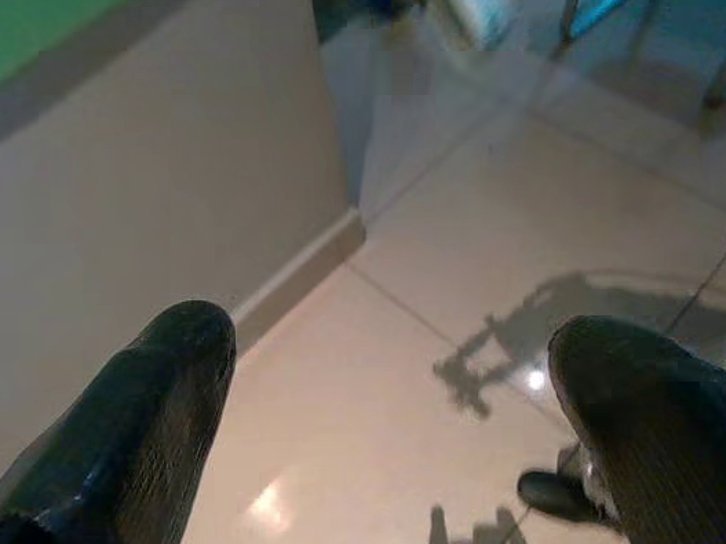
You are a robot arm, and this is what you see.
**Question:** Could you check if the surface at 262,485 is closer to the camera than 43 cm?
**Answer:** No.

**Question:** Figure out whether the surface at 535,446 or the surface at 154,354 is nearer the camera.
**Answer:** The surface at 154,354.

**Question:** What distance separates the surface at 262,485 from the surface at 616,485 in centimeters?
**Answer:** Approx. 81.4 cm.

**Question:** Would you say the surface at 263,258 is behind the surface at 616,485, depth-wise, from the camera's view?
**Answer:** Yes.

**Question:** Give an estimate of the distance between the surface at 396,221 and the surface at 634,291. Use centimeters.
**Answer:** Approx. 42.2 cm.

